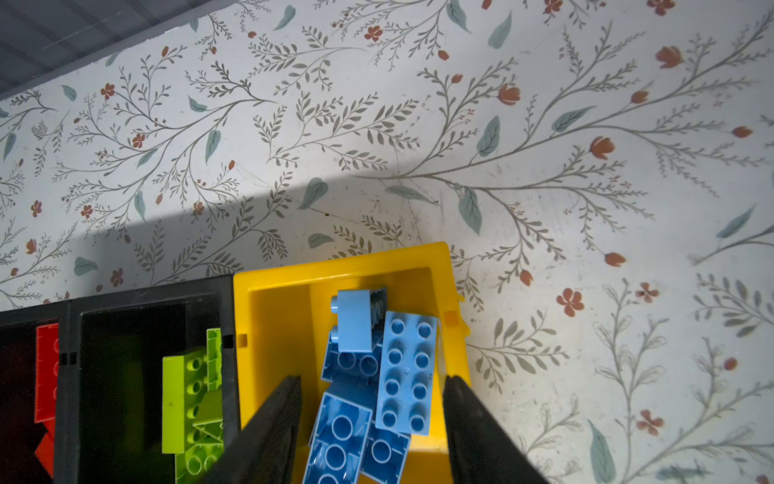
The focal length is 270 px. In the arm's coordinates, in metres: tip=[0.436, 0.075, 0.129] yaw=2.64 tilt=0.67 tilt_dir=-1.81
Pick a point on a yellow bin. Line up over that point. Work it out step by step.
Yellow bin: at (286, 320)
Going straight down, the gripper lands at: (400, 349)
Gap right in the picture: about -0.076 m
Gap up in the picture: about 0.014 m
Picture right, in the arm's axes = (cos(yaw), sin(yaw)) = (cos(2.64), sin(2.64)) = (-0.877, 0.481)
Picture up, in the arm's axes = (-sin(yaw), cos(yaw)) = (-0.481, -0.877)
Move = gap right * picture right + gap up * picture up = -0.076 * (-0.877, 0.481) + 0.014 * (-0.481, -0.877) = (0.060, -0.049) m
Goal = tip + move = (0.436, 0.075) + (0.060, -0.049) = (0.496, 0.026) m
Length of the move = sqrt(0.060^2 + (-0.049)^2) = 0.077 m
Lined up already (within 0.02 m)? 0.077 >= 0.02, so no
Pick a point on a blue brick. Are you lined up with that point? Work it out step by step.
Blue brick: at (409, 330)
Going straight down, the gripper lands at: (400, 349)
Gap right in the picture: about 0.006 m
Gap up in the picture: about 0.010 m
Picture right, in the arm's axes = (cos(yaw), sin(yaw)) = (cos(2.64), sin(2.64)) = (-0.877, 0.481)
Picture up, in the arm's axes = (-sin(yaw), cos(yaw)) = (-0.481, -0.877)
Move = gap right * picture right + gap up * picture up = 0.006 * (-0.877, 0.481) + 0.010 * (-0.481, -0.877) = (-0.010, -0.006) m
Goal = tip + move = (0.436, 0.075) + (-0.010, -0.006) = (0.426, 0.069) m
Length of the move = sqrt((-0.010)^2 + (-0.006)^2) = 0.012 m
Lined up (within 0.02 m)? 0.012 < 0.02, so yes
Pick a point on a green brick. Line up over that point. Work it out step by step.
Green brick: at (184, 368)
Going straight down, the gripper lands at: (400, 349)
Gap right in the picture: about -0.164 m
Gap up in the picture: about -0.023 m
Picture right, in the arm's axes = (cos(yaw), sin(yaw)) = (cos(2.64), sin(2.64)) = (-0.877, 0.481)
Picture up, in the arm's axes = (-sin(yaw), cos(yaw)) = (-0.481, -0.877)
Move = gap right * picture right + gap up * picture up = -0.164 * (-0.877, 0.481) + (-0.023) * (-0.481, -0.877) = (0.155, -0.059) m
Goal = tip + move = (0.436, 0.075) + (0.155, -0.059) = (0.591, 0.016) m
Length of the move = sqrt(0.155^2 + (-0.059)^2) = 0.166 m
Lined up already (within 0.02 m)? 0.166 >= 0.02, so no
